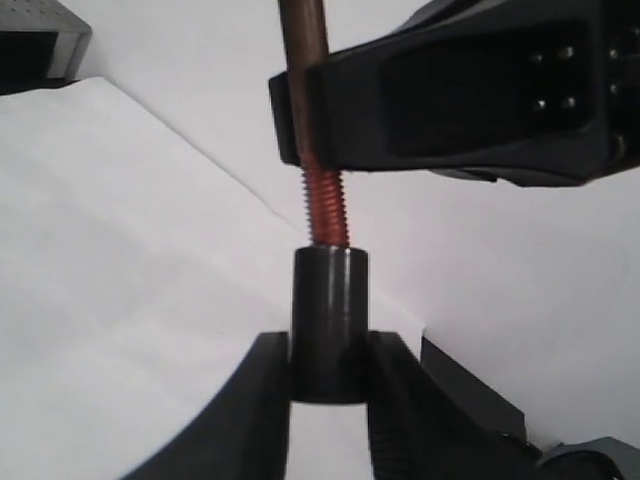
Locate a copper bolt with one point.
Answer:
(300,82)

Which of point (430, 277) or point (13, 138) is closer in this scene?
point (13, 138)

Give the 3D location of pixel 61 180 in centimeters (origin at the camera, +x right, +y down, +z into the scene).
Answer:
(-27.4, -6.3, 58.6)

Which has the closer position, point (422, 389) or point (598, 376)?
point (422, 389)

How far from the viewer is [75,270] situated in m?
0.504

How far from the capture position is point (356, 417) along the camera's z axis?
572 mm

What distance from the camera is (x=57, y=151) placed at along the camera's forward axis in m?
0.617

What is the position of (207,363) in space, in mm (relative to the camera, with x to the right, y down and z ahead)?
(-104, 114, 509)

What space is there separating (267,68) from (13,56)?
0.308 meters

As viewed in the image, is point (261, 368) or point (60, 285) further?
point (60, 285)

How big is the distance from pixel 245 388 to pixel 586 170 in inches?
3.50

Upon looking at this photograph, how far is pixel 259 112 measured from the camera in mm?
742

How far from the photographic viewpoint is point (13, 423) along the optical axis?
1.230 ft

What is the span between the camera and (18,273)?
0.466 m

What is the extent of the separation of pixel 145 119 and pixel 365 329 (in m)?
0.733

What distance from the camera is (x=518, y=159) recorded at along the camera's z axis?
12.3 cm

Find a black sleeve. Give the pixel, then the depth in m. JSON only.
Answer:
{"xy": [326, 321], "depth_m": 0.115}

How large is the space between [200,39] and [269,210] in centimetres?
24.9

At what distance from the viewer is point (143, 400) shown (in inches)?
17.49
